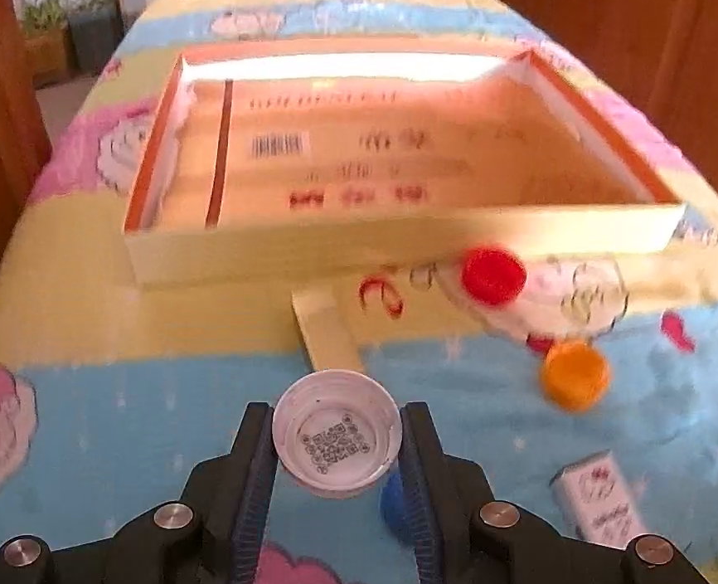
shallow orange-rimmed cardboard box in view	yes
white cap (x, y)	x=336, y=433
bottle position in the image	not in the image
